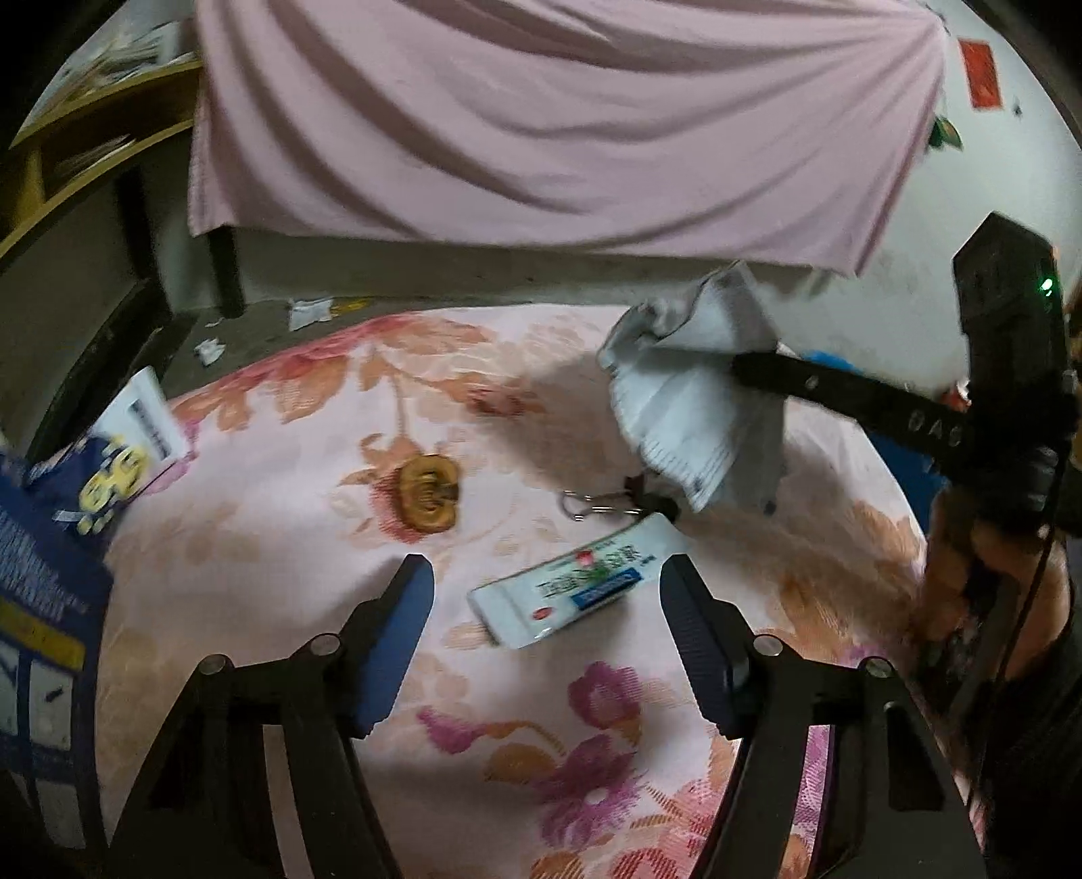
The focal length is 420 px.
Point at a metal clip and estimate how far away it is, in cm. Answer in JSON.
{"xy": [596, 504], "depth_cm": 15.3}
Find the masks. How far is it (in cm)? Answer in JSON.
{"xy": [690, 413], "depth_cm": 14.6}
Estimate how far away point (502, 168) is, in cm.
67.9
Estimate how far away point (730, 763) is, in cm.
8.8
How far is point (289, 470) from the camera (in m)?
0.132
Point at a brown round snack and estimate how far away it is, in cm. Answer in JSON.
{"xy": [427, 501], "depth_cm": 13.4}
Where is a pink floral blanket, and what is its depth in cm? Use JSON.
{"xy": [271, 541], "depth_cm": 10.9}
